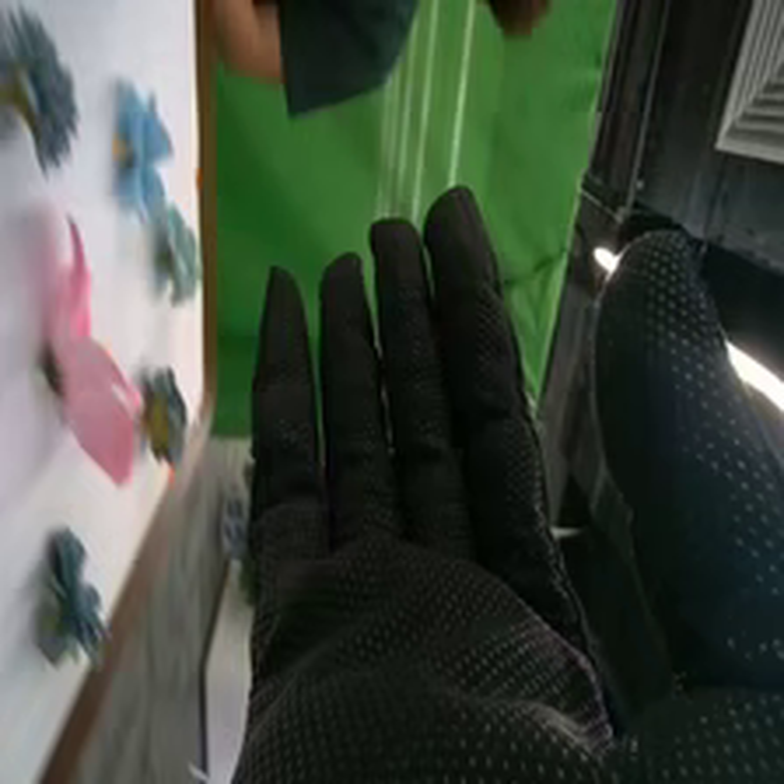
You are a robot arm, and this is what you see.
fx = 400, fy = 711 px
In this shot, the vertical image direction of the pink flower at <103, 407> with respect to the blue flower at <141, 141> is down.
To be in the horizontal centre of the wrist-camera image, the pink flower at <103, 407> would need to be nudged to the right.
